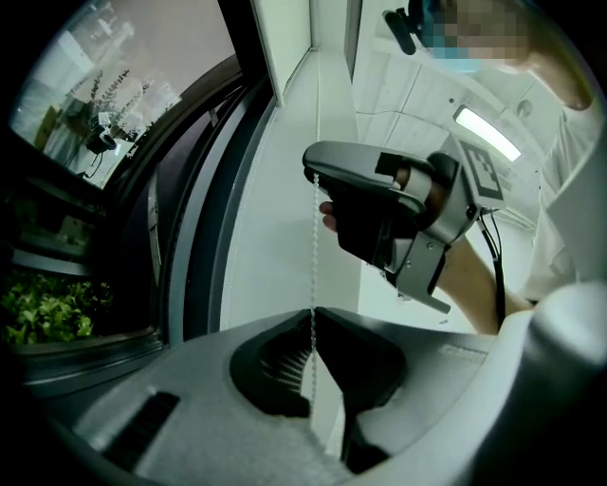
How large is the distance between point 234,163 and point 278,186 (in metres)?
0.096

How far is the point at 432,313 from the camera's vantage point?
138.5 cm

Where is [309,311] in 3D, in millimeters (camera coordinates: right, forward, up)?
(2, 102, -53)

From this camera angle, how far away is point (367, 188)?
10.0cm

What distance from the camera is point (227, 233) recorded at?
0.224 meters

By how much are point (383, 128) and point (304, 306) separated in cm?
190.1

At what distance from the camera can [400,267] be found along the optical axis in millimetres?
97

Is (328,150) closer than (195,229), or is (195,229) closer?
(328,150)

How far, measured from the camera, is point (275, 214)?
0.249 meters

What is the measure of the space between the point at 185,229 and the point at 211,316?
0.458ft

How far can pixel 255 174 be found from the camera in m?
0.272

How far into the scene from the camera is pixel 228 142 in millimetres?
228

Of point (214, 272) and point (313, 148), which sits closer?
point (313, 148)

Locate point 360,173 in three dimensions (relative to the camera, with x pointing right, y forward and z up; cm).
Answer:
(4.0, 9.6, 5.1)

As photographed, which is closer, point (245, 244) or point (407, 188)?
point (407, 188)

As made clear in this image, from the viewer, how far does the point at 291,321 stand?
0.087 m

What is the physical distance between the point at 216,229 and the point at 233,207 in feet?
0.165

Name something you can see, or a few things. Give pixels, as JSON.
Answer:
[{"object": "bead chain", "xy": [315, 249]}]
